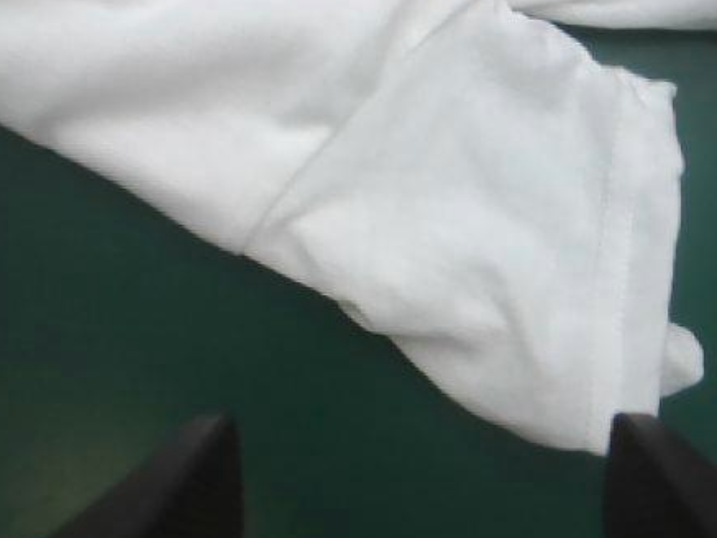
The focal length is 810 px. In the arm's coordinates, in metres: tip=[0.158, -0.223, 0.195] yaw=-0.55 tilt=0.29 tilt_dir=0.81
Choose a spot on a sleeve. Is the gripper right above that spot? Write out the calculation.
Sleeve: at (511, 266)
Going straight down, the gripper lands at: (403, 346)
Gap right in the image ~ 0.028 m
Gap up in the image ~ 0.022 m
Image right, in the arm's axes = (cos(yaw), sin(yaw)) = (cos(-0.55), sin(-0.55)) = (0.853, -0.523)
Image up, in the arm's axes = (-sin(yaw), cos(yaw)) = (0.523, 0.853)
Move = gap right * image right + gap up * image up = 0.028 * (0.853, -0.523) + 0.022 * (0.523, 0.853) = (0.035, 0.004) m
Target = tip + move = (0.158, -0.223) + (0.035, 0.004) = (0.193, -0.219) m
Distance to move = sqrt(0.035**2 + 0.004**2) = 0.035 m
Lined up (within 0.02 m)? 0.035 >= 0.02, so no
